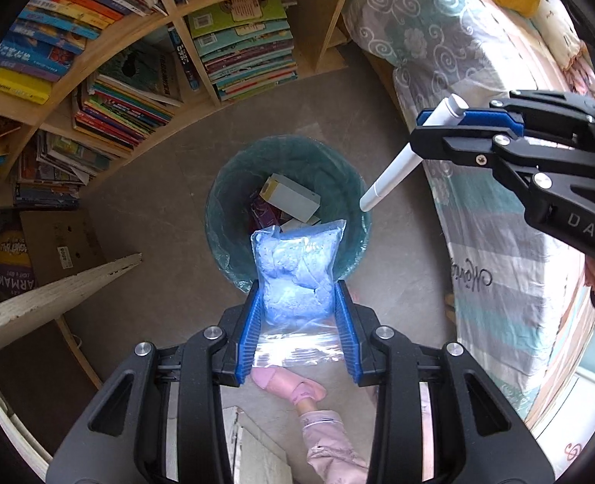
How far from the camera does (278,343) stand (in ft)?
0.371

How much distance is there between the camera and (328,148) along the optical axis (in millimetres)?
326

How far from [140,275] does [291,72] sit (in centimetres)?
71.1

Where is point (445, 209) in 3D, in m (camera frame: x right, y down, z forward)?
(0.353, -0.074, 0.479)

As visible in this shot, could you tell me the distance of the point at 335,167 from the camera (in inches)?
13.99

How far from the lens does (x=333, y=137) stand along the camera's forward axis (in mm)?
603

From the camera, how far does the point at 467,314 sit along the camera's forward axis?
51.2 cm

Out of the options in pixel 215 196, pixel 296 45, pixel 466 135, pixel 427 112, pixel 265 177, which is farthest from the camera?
pixel 296 45

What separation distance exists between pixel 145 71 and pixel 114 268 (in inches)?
19.29

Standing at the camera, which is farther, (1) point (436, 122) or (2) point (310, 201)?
(2) point (310, 201)

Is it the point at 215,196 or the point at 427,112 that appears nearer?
the point at 427,112

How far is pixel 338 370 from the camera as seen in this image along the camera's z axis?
0.664 m

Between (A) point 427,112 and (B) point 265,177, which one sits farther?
(B) point 265,177

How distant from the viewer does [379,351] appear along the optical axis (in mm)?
69

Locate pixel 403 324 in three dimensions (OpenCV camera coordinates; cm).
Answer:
(34.1, 26.8, 67.9)

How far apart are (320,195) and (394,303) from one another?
0.418 m

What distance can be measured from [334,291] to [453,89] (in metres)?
0.419

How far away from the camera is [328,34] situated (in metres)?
0.377

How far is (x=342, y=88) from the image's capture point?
1.928 feet

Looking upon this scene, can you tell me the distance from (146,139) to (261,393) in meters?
0.851

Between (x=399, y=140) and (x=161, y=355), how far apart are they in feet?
2.454

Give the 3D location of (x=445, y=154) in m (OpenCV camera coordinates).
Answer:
(0.069, -0.040, 0.089)

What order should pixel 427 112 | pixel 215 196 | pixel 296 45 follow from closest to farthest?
pixel 427 112, pixel 215 196, pixel 296 45
